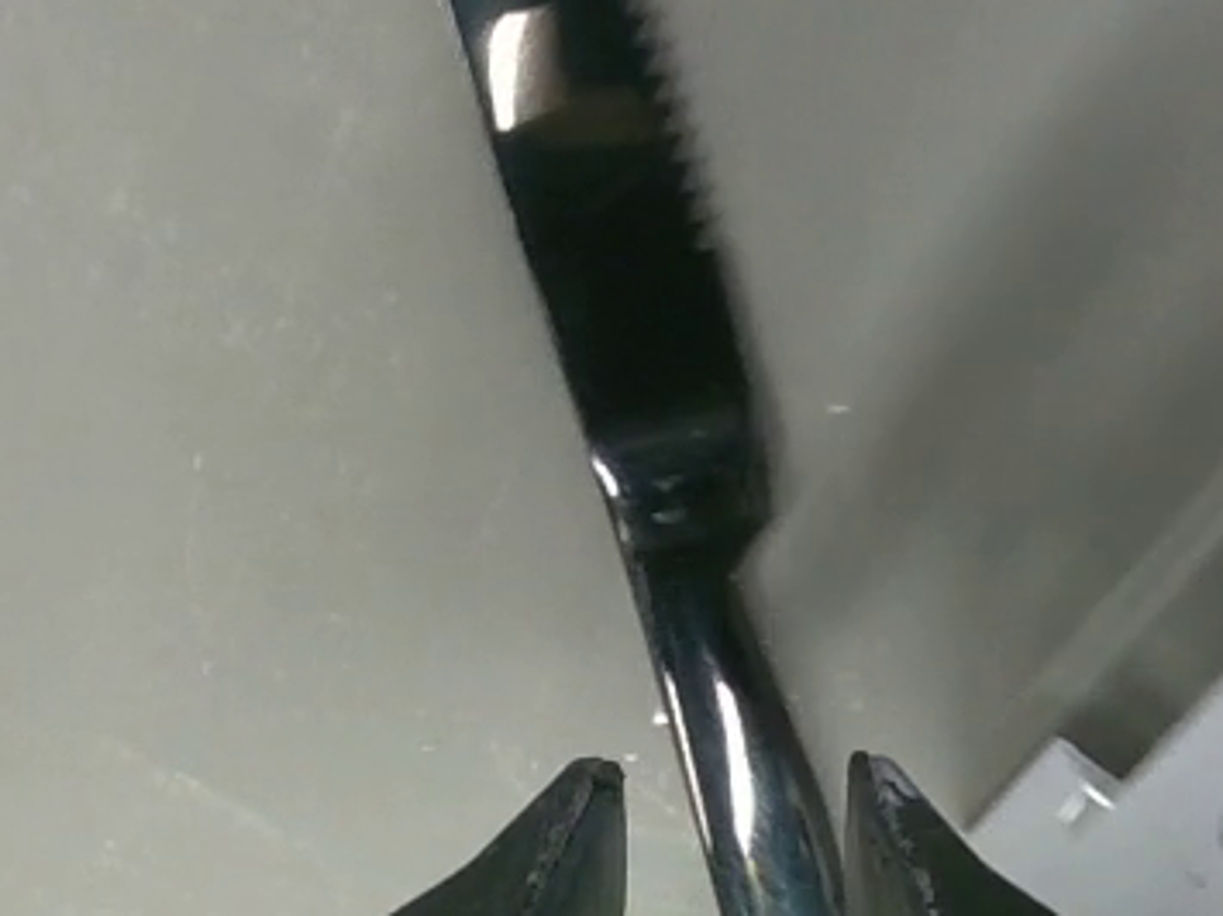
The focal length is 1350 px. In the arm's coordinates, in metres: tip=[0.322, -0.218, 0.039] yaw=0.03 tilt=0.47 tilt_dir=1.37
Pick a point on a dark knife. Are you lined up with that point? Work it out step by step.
Dark knife: at (601, 235)
Spot straight below the gripper: (711, 707)
Gap right in the picture ≈ -0.011 m
Gap up in the picture ≈ 0.056 m
Picture right, in the arm's axes = (cos(yaw), sin(yaw)) = (cos(0.03), sin(0.03)) = (1.000, 0.030)
Picture up, in the arm's axes = (-sin(yaw), cos(yaw)) = (-0.030, 1.000)
Move = gap right × picture right + gap up × picture up = -0.011 × (1.000, 0.030) + 0.056 × (-0.030, 1.000) = (-0.013, 0.056) m
Target = tip + move = (0.322, -0.218) + (-0.013, 0.056) = (0.309, -0.162) m
Length of the move = √((-0.013)² + 0.056²) = 0.057 m
Lined up (within 0.02 m)? 0.057 ≥ 0.02, so no
